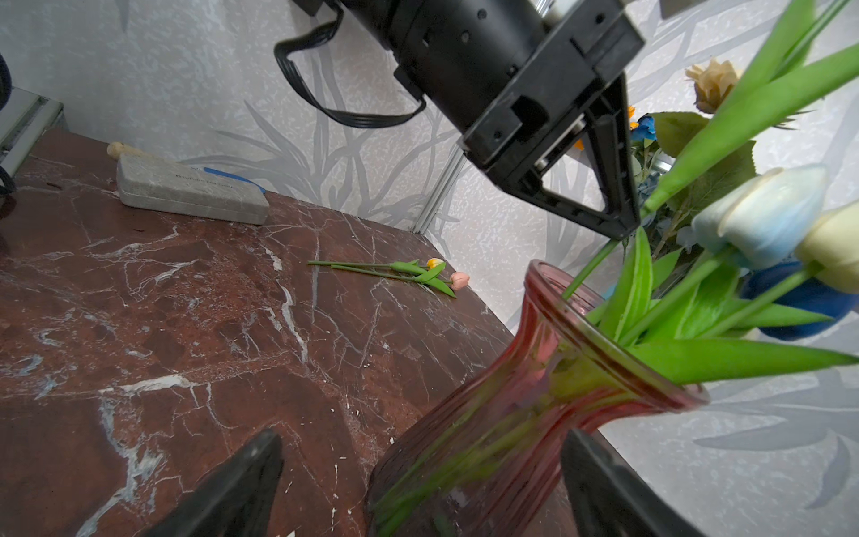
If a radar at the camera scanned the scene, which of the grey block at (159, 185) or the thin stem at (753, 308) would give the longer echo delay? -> the grey block
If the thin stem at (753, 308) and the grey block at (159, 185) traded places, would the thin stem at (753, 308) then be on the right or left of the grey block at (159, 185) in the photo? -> left
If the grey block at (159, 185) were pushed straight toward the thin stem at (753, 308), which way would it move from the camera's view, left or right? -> right
